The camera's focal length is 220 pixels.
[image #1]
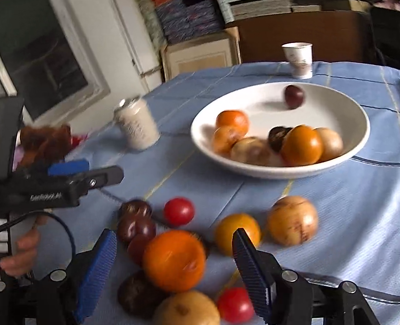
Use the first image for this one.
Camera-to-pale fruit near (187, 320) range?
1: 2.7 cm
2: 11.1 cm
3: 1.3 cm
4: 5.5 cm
2
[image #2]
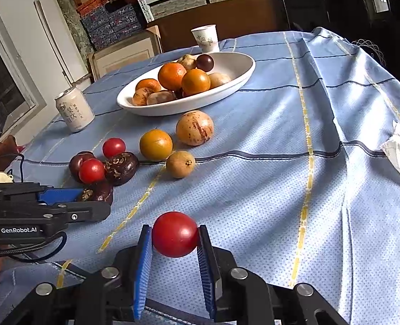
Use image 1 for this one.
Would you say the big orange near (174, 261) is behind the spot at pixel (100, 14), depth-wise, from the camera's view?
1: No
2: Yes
1
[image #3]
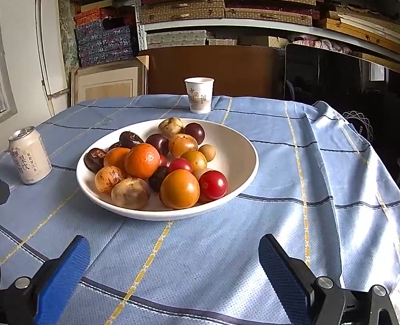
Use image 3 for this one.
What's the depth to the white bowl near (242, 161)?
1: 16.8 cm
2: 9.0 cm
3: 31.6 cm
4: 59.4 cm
3
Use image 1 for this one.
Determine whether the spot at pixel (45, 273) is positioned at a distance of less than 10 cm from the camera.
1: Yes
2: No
2
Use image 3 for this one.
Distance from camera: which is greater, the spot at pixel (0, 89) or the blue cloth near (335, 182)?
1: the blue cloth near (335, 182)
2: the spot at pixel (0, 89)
2
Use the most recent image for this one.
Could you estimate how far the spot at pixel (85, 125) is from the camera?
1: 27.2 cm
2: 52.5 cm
2
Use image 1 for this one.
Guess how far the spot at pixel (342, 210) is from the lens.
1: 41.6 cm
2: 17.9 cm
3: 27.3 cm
2
